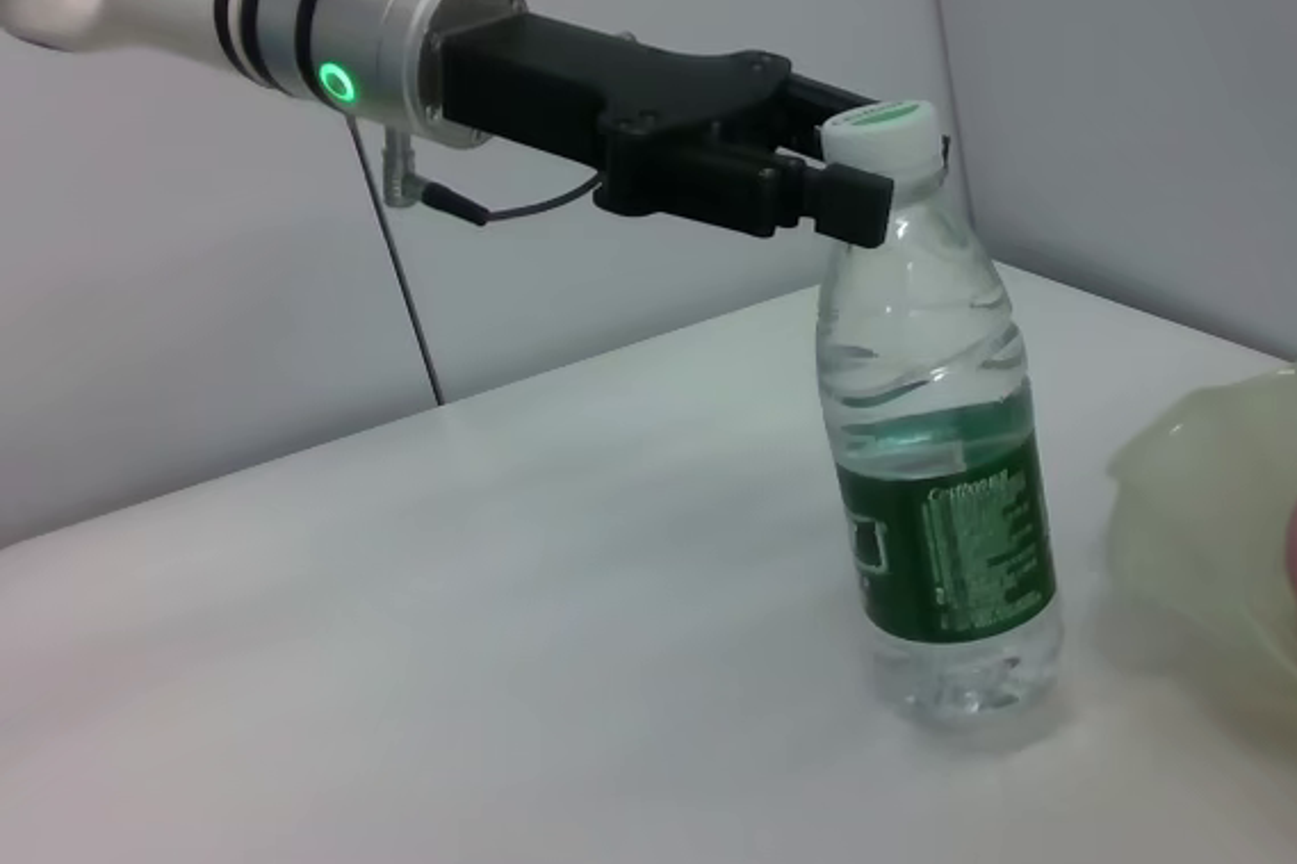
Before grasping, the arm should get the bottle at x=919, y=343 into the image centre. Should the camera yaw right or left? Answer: Right
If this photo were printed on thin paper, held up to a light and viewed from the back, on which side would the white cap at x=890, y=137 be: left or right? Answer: Left
